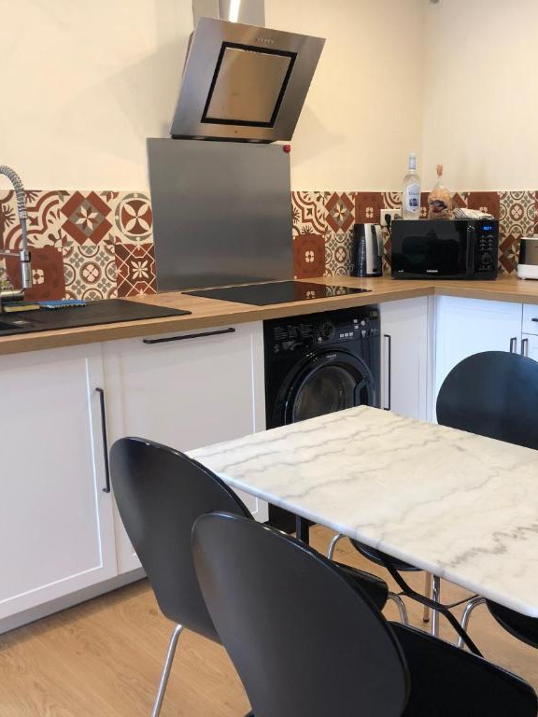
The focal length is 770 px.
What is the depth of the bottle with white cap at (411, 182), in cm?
368.2
